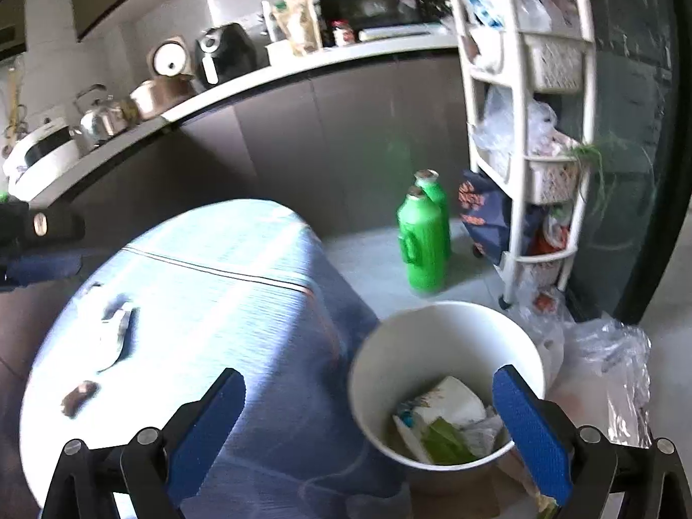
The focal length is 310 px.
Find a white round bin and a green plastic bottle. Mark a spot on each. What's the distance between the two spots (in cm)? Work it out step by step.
White round bin: pixel (447, 338), depth ~ 38.9 cm
Green plastic bottle: pixel (419, 215), depth ~ 85.2 cm
Difference in the image plane ~ 27.1 cm
Depth difference = 85.2 - 38.9 = 46.3 cm
Distance = sqrt(difference in the image plane**2 + depth difference**2) = sqrt(27.1**2 + 46.3**2) = 53.6 cm
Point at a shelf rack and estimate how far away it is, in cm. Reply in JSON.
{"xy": [517, 76], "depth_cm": 46.5}
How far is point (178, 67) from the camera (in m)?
1.008
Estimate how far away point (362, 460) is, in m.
0.366
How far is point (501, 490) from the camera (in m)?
0.412
